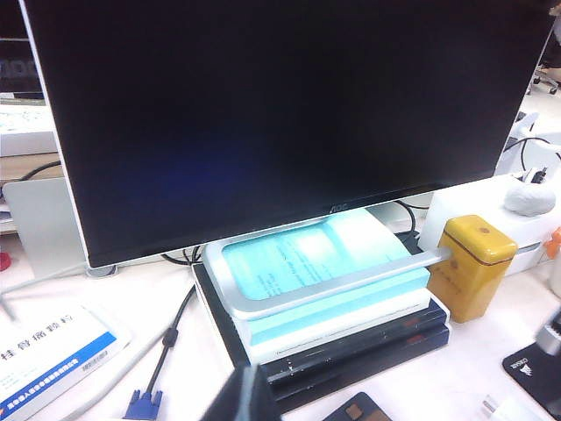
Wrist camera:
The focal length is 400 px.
### How much should the hand move in the plane normal to the approach direction to point right at the blue VGA plug at (142, 406)?
14.9cm left, 31.1cm down.

### Suppose you drive the end effector forward by 30cm. Would you still come up short of the blue VGA plug at (142, 406)?
No.

